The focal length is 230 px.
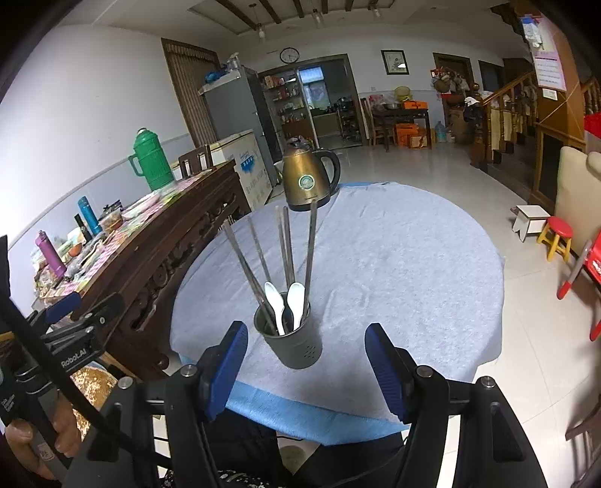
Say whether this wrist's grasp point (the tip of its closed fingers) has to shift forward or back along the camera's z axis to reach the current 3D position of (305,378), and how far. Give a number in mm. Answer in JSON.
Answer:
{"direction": "forward", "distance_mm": 190}

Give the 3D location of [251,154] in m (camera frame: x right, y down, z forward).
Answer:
(-0.575, -1.198, 2.243)

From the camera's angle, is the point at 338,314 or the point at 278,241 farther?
the point at 278,241

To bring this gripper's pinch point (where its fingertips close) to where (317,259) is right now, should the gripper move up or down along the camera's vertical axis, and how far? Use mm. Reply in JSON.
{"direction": "up", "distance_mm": 48}

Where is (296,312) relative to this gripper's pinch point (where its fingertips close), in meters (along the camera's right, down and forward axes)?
(-0.012, 0.029, 0.180)

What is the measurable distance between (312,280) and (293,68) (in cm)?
476.2

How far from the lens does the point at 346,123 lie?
14.033 ft

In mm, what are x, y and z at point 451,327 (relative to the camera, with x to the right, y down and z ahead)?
(243, 103, 316)

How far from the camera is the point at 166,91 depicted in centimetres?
159.5

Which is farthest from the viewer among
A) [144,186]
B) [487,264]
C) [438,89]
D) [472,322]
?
[438,89]

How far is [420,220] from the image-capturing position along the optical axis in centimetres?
57.4

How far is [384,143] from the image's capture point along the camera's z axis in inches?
141.77

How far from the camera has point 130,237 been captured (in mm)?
492

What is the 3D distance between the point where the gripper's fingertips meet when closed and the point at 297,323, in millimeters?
189

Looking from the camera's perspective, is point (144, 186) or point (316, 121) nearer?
point (144, 186)

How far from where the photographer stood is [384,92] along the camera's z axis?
3346mm

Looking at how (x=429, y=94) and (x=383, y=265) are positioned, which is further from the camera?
(x=429, y=94)

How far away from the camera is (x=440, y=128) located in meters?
3.462

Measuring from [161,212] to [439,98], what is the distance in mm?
5212

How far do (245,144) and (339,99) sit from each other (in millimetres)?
3147

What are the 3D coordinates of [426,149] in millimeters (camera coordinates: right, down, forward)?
(2163, -2047, 3290)

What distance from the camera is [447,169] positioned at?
2418 millimetres

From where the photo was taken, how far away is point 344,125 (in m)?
4.323

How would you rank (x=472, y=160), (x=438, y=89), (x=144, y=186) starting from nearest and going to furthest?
(x=144, y=186)
(x=472, y=160)
(x=438, y=89)

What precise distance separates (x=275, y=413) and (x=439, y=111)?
5.335m

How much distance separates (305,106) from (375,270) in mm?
4595

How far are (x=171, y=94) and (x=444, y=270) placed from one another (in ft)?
9.367
